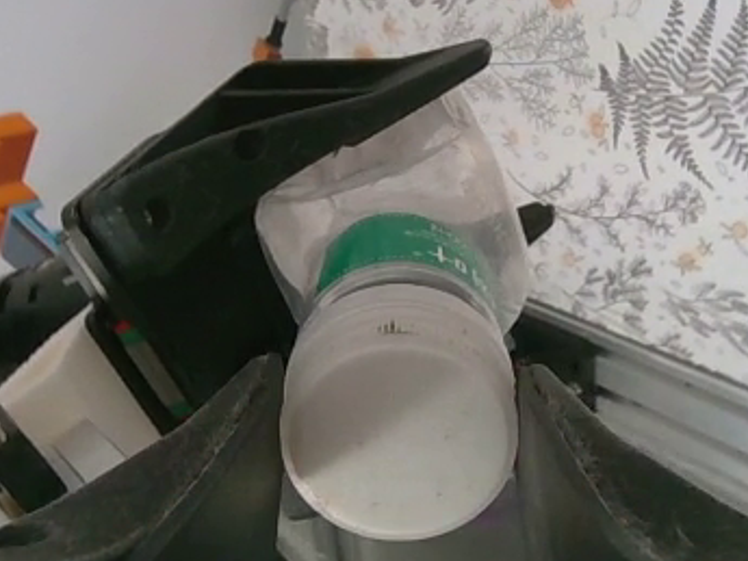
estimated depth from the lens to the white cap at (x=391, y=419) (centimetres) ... 13
